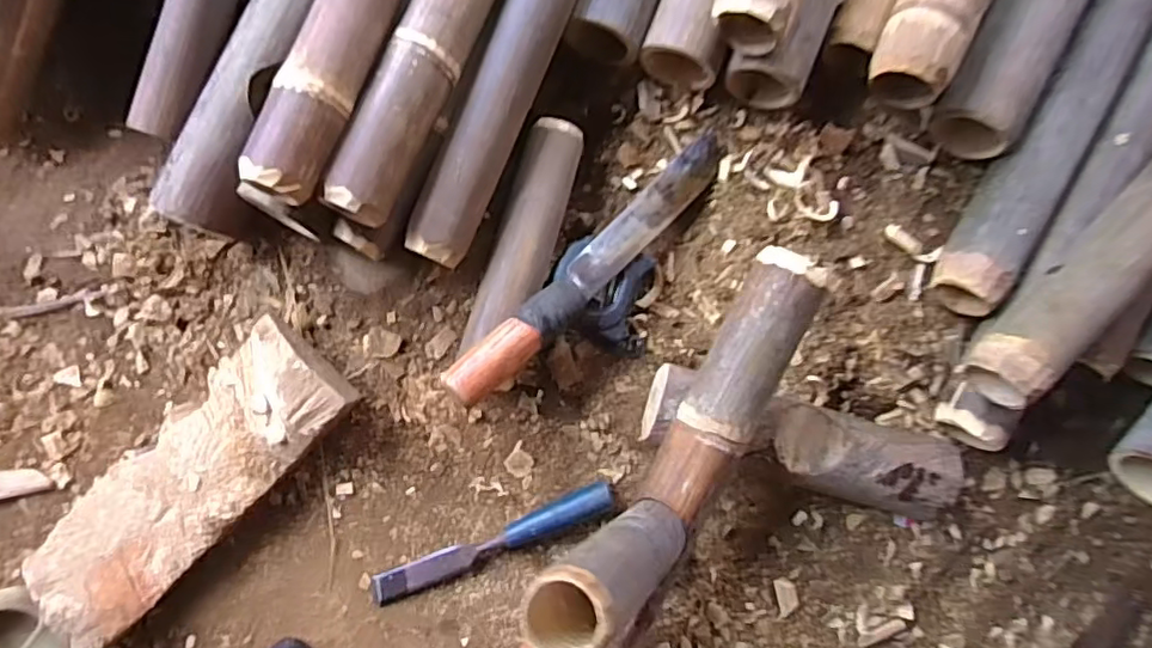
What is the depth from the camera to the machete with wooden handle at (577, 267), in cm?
59.9
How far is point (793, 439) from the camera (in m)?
0.582
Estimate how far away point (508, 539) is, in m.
0.597
